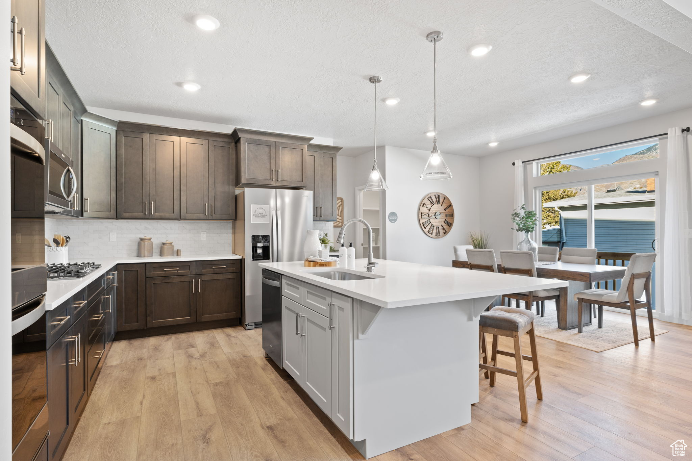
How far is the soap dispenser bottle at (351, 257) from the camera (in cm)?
310.4
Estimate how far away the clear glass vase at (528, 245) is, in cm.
472.7
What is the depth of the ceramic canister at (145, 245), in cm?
436.7
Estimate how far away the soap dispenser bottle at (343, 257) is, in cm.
302.3
